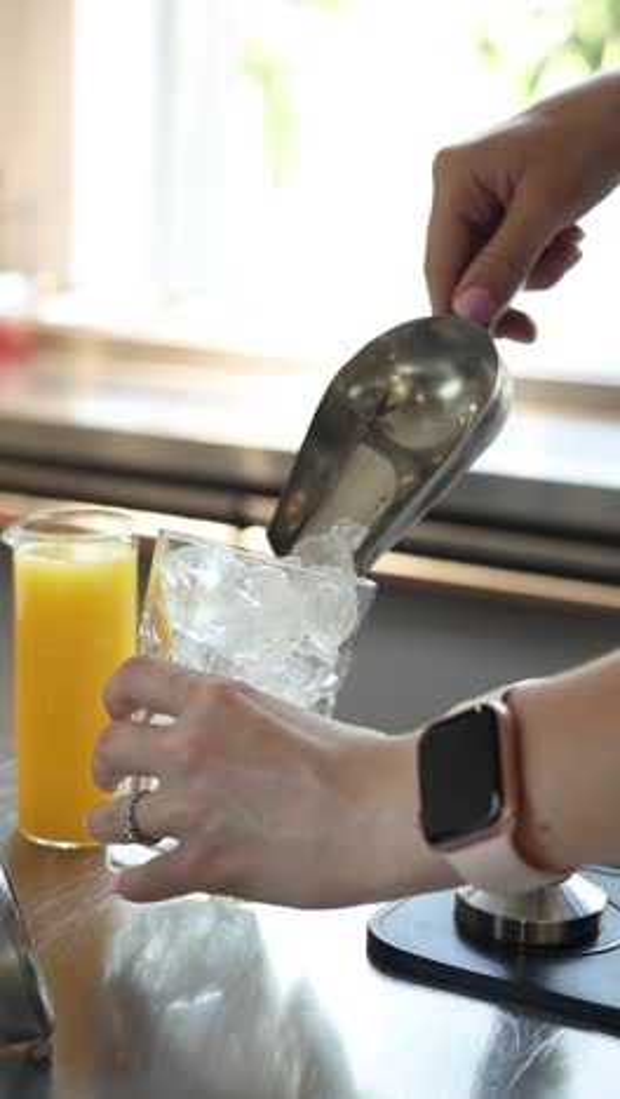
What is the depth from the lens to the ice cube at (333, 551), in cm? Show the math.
Opposite edges: (293, 552), (355, 564)
True size across the line of sight ≈ 2.5 cm
Apparent size = √((355 − 293)² + (564 − 552)²) = 63 px
Focal length ≈ 2490 px
Distance from the camera = focal length × true size / apparent size = 2490 × 2.5 / 63 = 98.8 cm
